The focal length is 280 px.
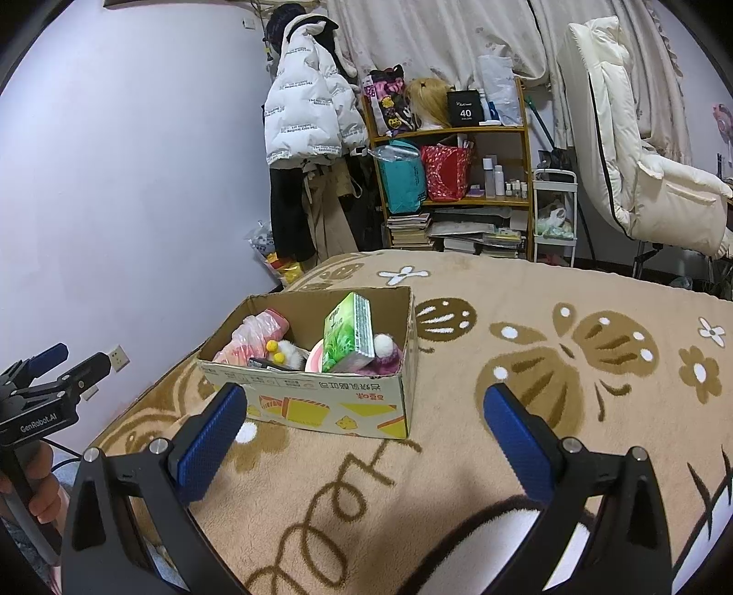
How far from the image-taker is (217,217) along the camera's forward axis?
1.175 metres

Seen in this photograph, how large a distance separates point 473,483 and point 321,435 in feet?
0.593

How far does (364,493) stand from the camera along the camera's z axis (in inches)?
9.34

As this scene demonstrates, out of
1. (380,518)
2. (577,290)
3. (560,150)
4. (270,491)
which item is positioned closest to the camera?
(380,518)

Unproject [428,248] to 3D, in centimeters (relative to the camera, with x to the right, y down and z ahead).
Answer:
(29.8, -26.2, 130.4)

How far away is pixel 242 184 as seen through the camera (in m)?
1.248

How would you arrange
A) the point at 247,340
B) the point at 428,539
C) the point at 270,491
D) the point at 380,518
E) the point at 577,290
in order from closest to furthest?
the point at 428,539
the point at 380,518
the point at 270,491
the point at 247,340
the point at 577,290

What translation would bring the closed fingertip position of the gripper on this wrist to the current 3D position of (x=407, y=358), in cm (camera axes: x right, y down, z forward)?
(3.8, 1.5, 13.1)

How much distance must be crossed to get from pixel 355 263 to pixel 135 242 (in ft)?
3.084

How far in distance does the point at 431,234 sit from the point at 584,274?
0.848 meters

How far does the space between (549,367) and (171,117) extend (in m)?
1.548

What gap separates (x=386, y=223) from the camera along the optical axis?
1314mm

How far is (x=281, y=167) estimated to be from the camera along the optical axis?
97.8 cm

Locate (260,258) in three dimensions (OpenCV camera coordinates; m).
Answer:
(-0.520, -0.227, 1.329)

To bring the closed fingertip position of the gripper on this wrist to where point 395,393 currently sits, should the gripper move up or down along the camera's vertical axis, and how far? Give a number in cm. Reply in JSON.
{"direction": "down", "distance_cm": 4.3}

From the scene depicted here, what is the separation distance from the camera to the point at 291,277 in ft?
4.560

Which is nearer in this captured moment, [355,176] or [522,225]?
[522,225]

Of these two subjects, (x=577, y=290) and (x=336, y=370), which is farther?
(x=577, y=290)

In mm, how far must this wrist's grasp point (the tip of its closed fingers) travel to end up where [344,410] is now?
161

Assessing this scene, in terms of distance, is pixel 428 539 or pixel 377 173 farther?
pixel 377 173

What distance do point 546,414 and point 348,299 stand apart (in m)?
0.265

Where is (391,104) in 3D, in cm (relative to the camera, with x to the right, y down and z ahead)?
(11.1, -86.2, 99.8)

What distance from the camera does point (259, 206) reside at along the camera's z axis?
1355 millimetres

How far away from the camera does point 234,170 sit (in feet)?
3.920

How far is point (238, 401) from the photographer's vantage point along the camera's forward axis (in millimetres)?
95

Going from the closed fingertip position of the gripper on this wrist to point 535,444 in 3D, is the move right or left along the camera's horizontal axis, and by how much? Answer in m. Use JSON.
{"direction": "right", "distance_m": 0.049}

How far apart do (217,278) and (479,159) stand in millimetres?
1379
